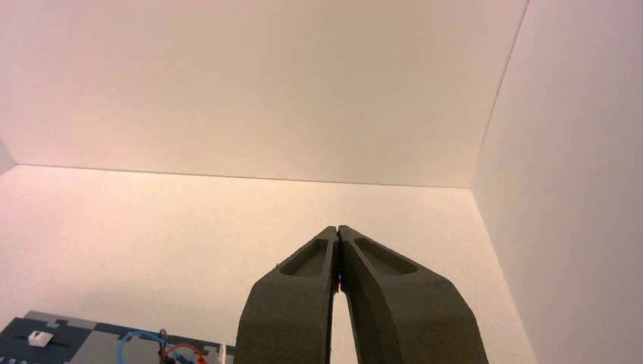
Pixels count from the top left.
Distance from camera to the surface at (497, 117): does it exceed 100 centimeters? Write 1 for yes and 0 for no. 0
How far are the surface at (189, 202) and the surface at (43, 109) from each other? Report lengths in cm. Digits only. 39.1
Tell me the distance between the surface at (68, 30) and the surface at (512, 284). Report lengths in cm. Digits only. 90.9
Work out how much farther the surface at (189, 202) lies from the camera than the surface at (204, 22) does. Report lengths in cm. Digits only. 12.4
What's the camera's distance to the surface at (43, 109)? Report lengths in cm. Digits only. 71.1
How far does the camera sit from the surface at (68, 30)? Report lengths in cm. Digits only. 60.3
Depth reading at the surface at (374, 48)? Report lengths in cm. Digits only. 56.7
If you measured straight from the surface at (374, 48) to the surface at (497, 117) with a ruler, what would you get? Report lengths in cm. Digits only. 26.3
